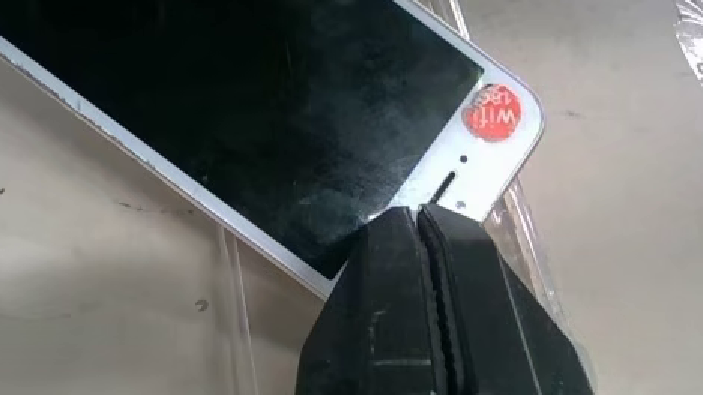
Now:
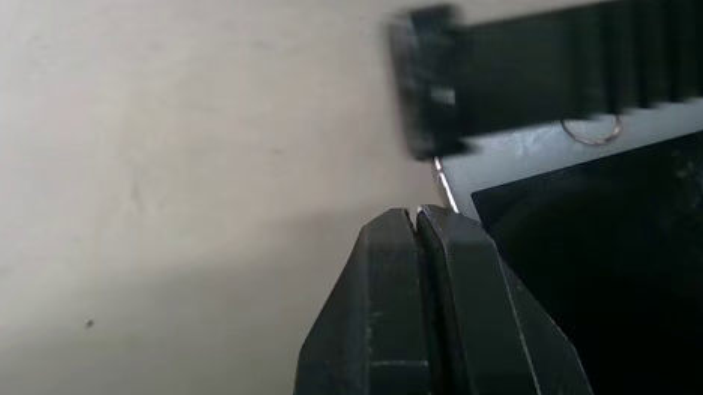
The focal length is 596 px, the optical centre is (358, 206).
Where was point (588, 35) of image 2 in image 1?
out of view
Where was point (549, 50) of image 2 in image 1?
out of view
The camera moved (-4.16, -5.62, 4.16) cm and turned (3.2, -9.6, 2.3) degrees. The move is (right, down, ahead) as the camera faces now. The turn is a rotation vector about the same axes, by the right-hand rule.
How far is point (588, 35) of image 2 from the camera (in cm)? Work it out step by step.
Same point in image 1: out of view, so can't triangulate
Depth ≈ 8.2 cm
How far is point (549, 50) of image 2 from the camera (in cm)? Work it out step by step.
Same point in image 1: out of view, so can't triangulate
Depth ≈ 8.2 cm
